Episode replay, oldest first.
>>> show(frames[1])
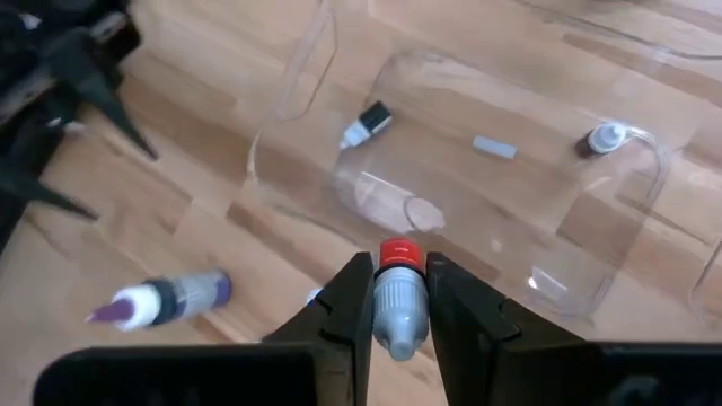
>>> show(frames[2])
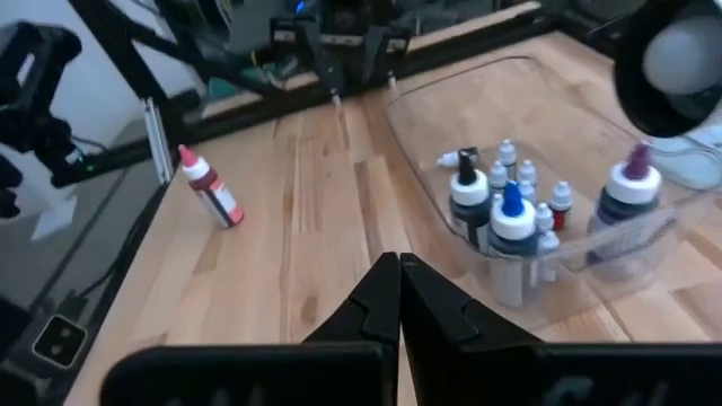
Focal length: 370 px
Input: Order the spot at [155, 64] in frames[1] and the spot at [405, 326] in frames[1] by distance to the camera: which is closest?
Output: the spot at [405, 326] in frames[1]
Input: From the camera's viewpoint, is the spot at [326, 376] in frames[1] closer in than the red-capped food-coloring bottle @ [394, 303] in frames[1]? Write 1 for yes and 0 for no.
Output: 1
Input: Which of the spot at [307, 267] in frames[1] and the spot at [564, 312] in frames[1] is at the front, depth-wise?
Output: the spot at [564, 312] in frames[1]
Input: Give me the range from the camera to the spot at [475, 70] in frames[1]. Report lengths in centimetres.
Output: 29.4 cm
